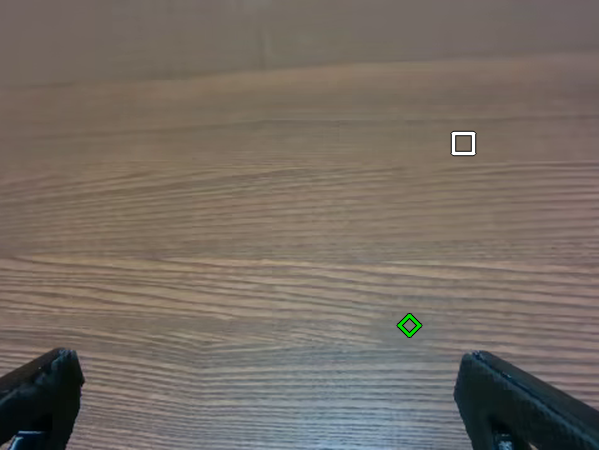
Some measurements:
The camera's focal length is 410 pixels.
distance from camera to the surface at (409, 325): 10.5 inches
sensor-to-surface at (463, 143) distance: 16.4 inches
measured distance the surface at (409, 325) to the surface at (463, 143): 9.0 inches
